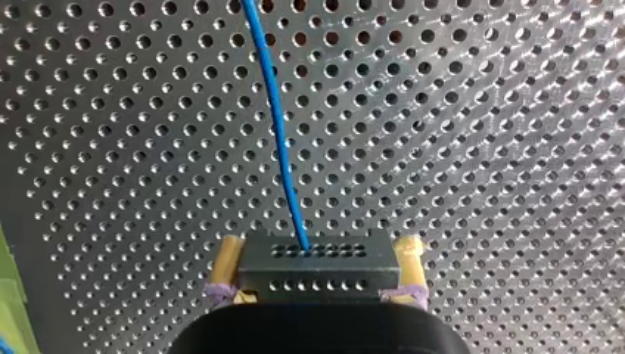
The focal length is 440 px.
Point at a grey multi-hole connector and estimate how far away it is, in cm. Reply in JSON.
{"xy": [348, 267], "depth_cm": 11.2}
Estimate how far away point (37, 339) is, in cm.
41.5
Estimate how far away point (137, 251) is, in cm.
36.5
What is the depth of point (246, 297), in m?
0.12
